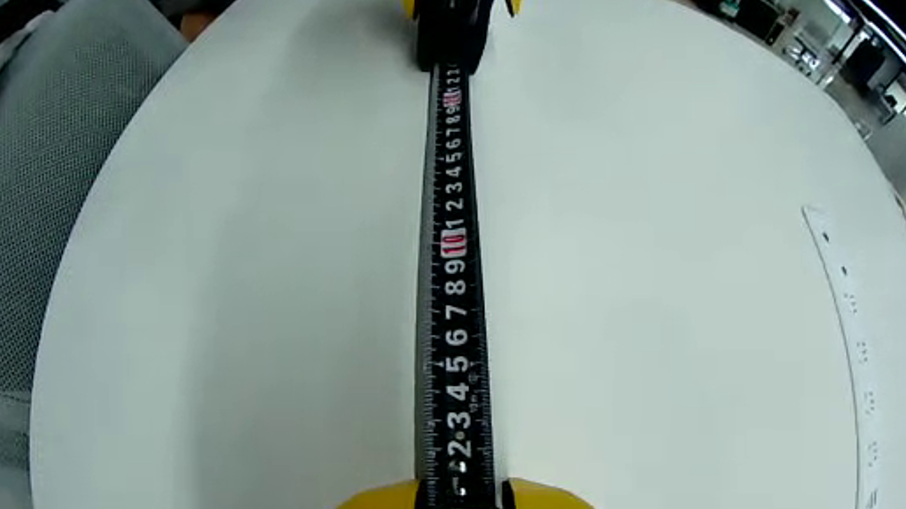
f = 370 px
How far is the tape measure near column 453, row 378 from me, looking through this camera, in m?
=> 0.130 metres.
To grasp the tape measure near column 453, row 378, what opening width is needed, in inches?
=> 1.0 inches.
